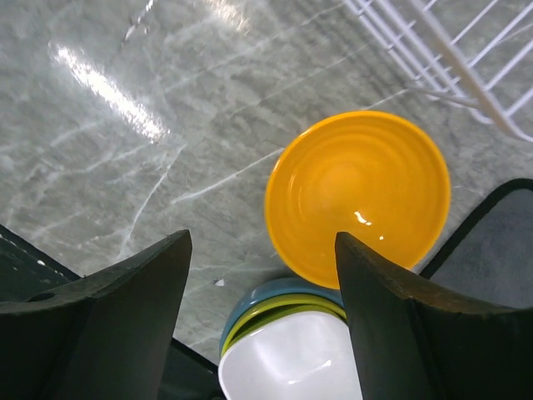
Sideways, where's the orange bowl at (358, 196) compared to the fingertips, in cm? Round it.
=> 7 right
Please estimate how far the orange bowl at (358, 196) lies ahead of the gripper tips along its pointing axis. [cm] Round it. Digits only.
=> 9
